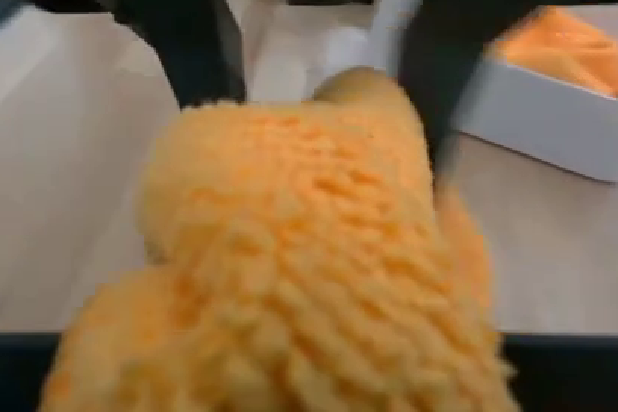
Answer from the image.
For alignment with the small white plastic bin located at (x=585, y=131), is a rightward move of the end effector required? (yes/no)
yes

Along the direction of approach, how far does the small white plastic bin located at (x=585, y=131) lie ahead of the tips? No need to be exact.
18 cm

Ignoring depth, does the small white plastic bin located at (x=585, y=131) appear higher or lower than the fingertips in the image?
higher

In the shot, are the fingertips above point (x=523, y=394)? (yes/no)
yes

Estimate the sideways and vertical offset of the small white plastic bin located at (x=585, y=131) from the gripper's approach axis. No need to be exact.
right: 20 cm, down: 4 cm

